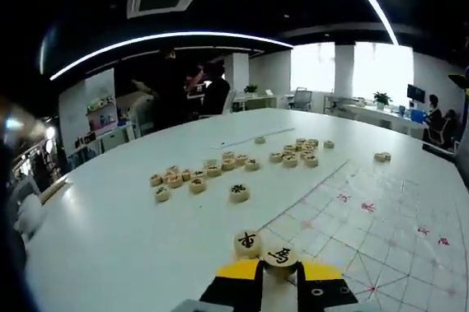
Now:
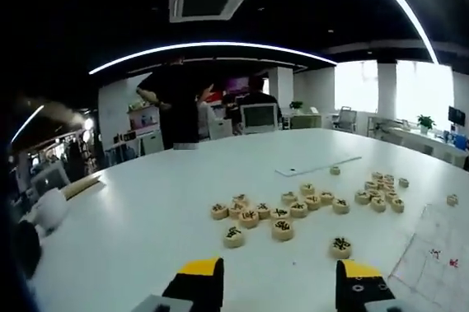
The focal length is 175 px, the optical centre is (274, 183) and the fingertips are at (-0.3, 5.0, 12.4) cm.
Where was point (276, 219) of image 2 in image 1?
[194, 177]
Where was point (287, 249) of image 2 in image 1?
[201, 200]
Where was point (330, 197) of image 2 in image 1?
[244, 158]
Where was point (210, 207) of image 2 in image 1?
[150, 179]
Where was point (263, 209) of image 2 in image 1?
[186, 173]
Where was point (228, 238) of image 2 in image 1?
[157, 194]
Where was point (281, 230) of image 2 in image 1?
[195, 185]
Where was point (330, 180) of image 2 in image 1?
[254, 148]
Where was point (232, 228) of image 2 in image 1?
[161, 188]
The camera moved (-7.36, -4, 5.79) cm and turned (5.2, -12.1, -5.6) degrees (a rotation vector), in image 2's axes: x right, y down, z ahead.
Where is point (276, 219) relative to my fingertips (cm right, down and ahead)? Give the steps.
Same point in image 1: (194, 177)
Lens distortion: too large to triangulate
Estimated depth: about 22.3 cm
Right of the camera = (x - centre x) * depth / focal length = (276 - 274) * 22.3 / 175 = 0.3 cm
Down from the camera = (y - centre y) * depth / focal length = (219 - 183) * 22.3 / 175 = 4.6 cm
Offset = (right, down, depth) - fingertips = (0.3, 4.6, 22.3) - (-0.3, 5.0, 12.4) = (0.6, -0.4, 9.9) cm
Would closing now pinch that exact spot? no
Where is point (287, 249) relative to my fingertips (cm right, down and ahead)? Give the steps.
Same point in image 1: (201, 200)
Lens distortion: too large to triangulate
Estimated depth: about 18.5 cm
Right of the camera: about 1.5 cm
Down from the camera: about 7.5 cm
Offset = (right, down, depth) - fingertips = (1.5, 7.5, 18.5) - (-0.3, 5.0, 12.4) = (1.8, 2.5, 6.1) cm
Would closing now pinch that exact spot? no
